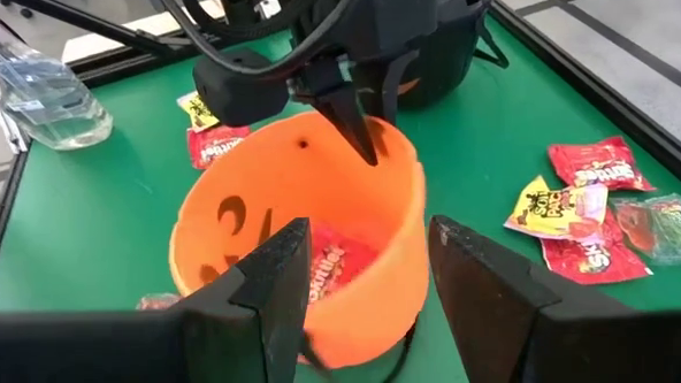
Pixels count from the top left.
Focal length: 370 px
1. Which direction, left or right, aligns the end effector with the candy packet at pixel <556, 214>?
Right
2. How far off are the gripper fingertips from the orange bucket at pixel <292, 174>?
0.217 meters
3. With respect to the gripper, is the red packet at pixel <589, 163> located on the left or on the right?
Right
4. I need the approach-axis distance from the fingertips to the red packet at pixel <589, 163>.
0.257 meters
